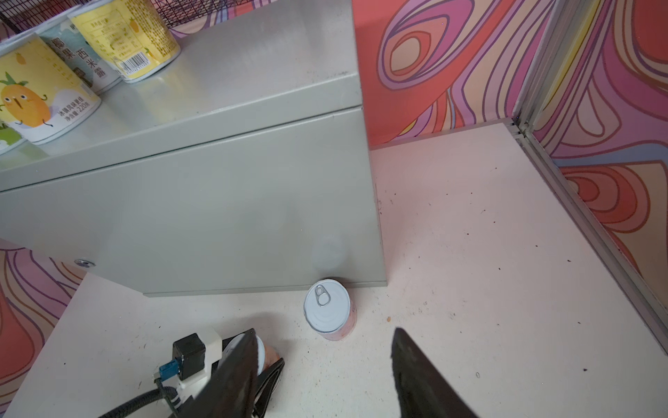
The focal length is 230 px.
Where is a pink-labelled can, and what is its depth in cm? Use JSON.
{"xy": [330, 312], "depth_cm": 35.1}
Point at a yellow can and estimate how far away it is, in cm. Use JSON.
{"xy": [124, 29], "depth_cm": 23.3}
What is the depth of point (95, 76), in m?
0.267
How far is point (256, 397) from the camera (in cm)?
31.9
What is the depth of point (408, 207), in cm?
48.2
